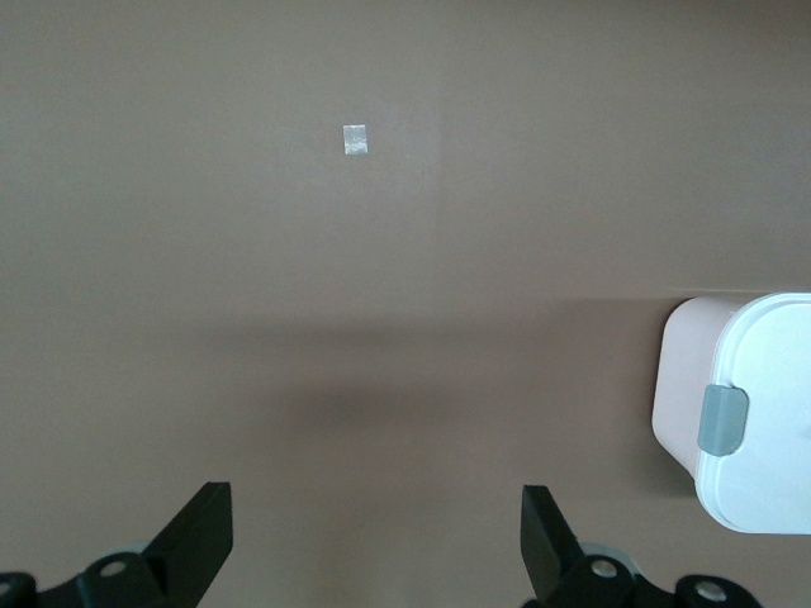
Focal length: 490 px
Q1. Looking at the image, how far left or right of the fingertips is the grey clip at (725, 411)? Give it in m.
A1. Maybe 0.294 metres right.

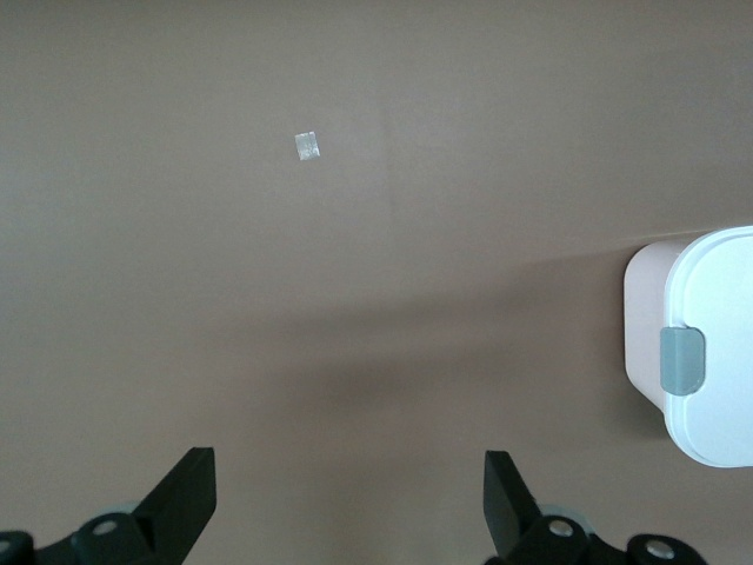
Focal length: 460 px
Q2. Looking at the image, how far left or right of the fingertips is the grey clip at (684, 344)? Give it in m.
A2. Maybe 0.290 metres right.

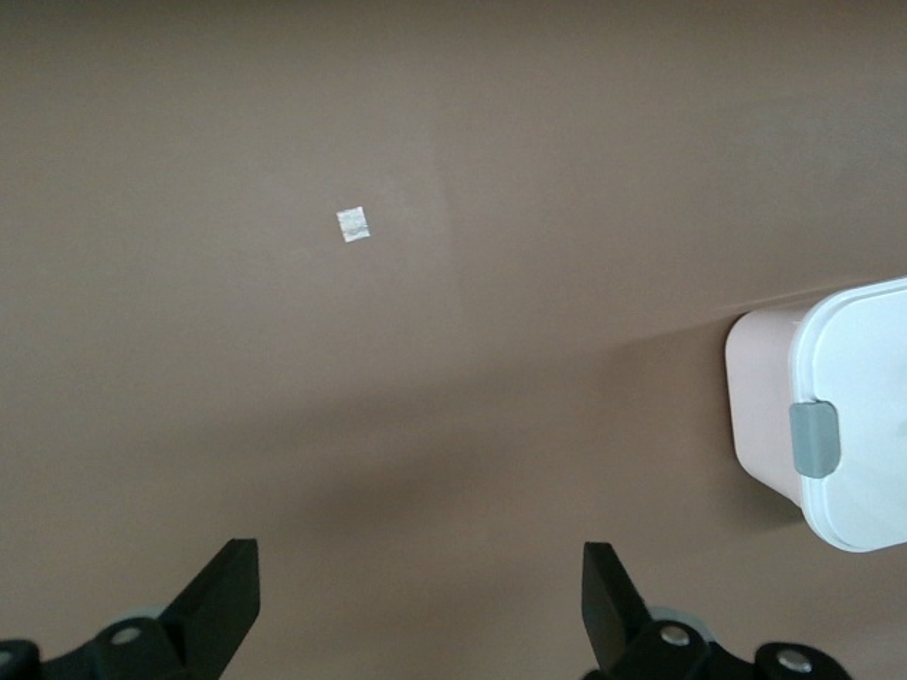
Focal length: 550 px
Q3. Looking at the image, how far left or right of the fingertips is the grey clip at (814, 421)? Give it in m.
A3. Maybe 0.306 metres right.

